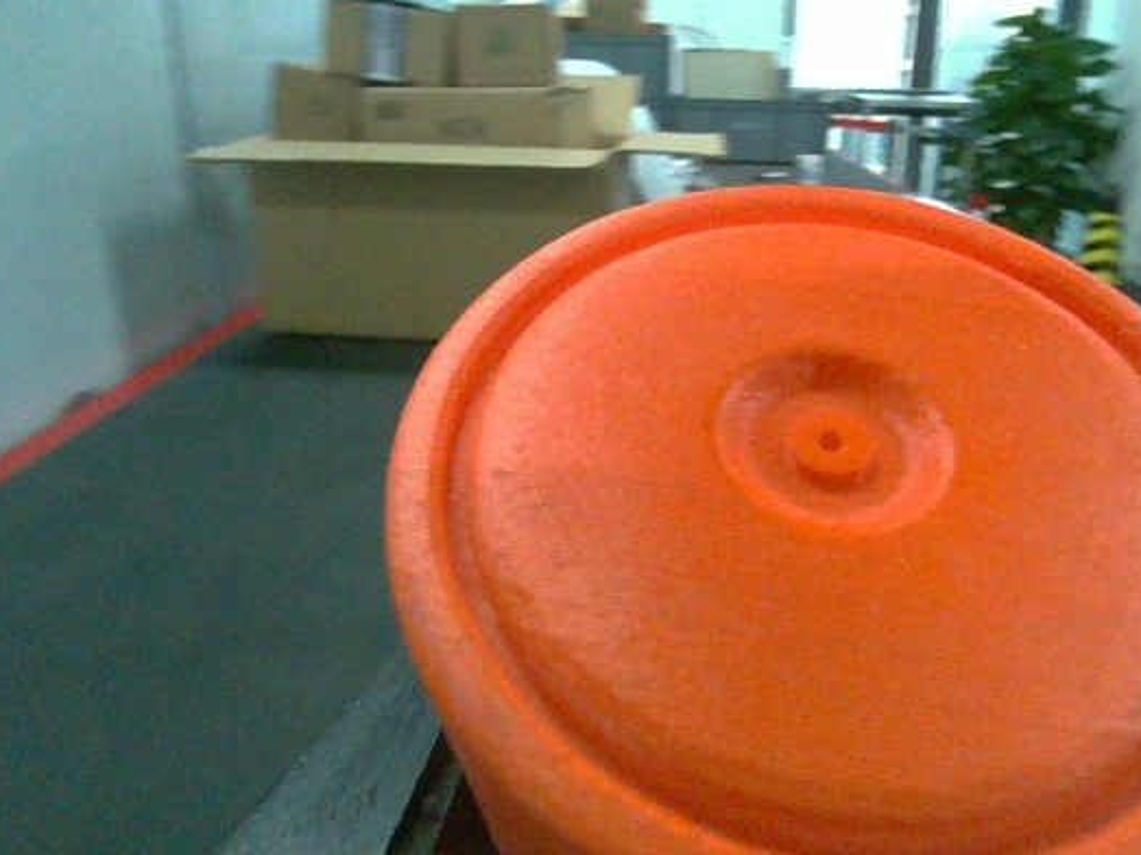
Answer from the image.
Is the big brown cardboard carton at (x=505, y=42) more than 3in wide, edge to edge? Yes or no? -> yes
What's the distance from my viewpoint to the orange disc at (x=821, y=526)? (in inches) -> Its depth is about 2.6in.
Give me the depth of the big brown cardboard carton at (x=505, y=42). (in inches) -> I'd say 43.4in.
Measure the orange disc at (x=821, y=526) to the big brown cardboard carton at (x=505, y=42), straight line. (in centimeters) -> Just about 113.1cm.
